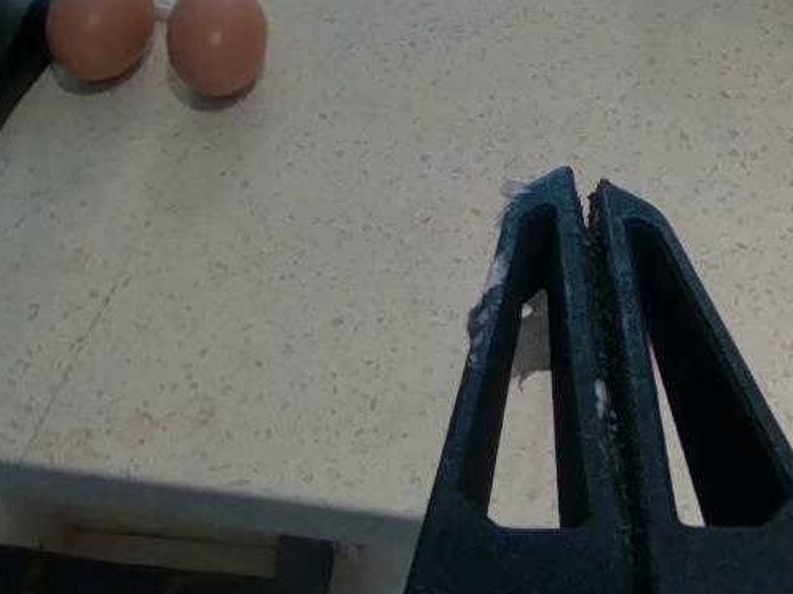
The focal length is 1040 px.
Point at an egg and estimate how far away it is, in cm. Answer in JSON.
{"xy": [220, 19], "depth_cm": 45.5}
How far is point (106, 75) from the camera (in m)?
0.47
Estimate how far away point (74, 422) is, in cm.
38.7
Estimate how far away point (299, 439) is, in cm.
37.9
